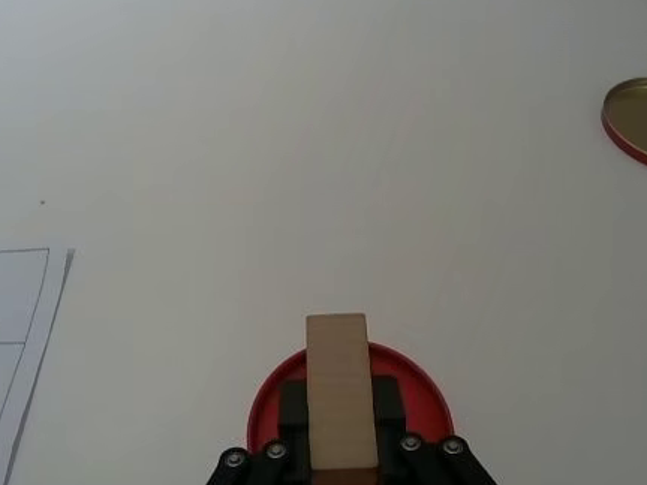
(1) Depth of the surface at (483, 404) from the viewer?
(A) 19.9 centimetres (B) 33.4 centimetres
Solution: (A)
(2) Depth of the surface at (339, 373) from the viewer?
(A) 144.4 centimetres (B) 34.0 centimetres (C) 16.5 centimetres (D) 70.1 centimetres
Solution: (C)
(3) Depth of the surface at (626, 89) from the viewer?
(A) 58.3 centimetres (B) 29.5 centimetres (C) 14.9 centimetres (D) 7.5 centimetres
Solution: (B)
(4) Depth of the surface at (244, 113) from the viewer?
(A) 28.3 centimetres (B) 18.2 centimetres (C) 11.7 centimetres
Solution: (A)
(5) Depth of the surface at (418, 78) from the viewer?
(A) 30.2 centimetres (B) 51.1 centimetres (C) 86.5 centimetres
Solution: (A)
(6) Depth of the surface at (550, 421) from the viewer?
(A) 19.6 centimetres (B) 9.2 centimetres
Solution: (A)
